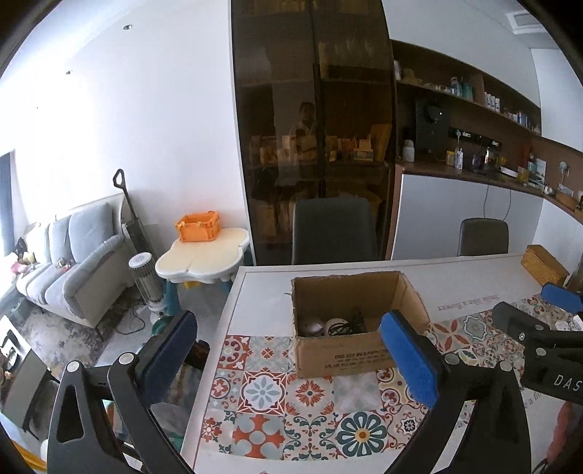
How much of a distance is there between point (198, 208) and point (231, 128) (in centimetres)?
64.8

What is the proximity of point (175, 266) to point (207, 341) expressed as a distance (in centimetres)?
52.2

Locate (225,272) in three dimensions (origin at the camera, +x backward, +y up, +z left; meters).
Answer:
(-1.180, -0.132, 0.349)

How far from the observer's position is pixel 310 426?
299mm

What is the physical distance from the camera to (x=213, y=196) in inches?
61.17

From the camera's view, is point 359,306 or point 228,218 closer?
point 359,306

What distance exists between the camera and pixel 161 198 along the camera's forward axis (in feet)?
5.131

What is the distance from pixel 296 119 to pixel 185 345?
3.906ft

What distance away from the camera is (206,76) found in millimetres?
1129

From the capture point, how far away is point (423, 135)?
1.148m

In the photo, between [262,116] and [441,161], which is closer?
[262,116]

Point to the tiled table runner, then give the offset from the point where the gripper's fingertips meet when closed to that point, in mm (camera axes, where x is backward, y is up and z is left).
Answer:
[310,401], offset (-213, -249, -39)

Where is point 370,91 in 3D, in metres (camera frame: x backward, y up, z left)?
(-0.958, 0.862, -0.446)

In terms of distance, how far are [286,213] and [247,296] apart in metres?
0.808

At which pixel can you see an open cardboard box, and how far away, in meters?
(350, 350), 0.331 meters

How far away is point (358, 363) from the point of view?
357 mm

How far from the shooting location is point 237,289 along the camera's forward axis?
0.647 meters

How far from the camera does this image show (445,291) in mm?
554

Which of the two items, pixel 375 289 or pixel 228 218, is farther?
pixel 228 218
